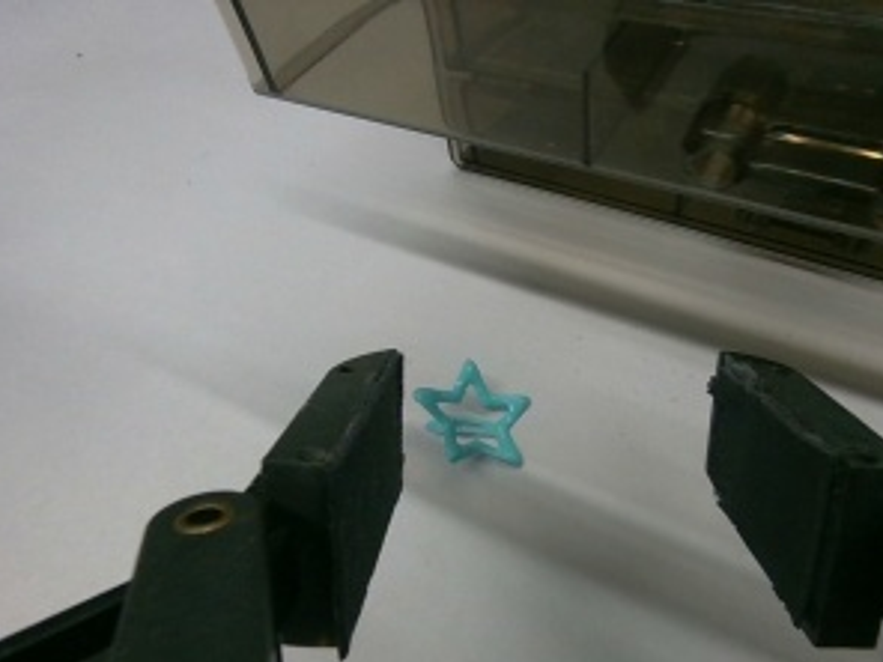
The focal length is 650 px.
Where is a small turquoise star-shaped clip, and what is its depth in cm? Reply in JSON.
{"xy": [475, 433], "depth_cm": 15.9}
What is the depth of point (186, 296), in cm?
20.2
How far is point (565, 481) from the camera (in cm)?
15.1
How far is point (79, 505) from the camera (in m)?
0.16
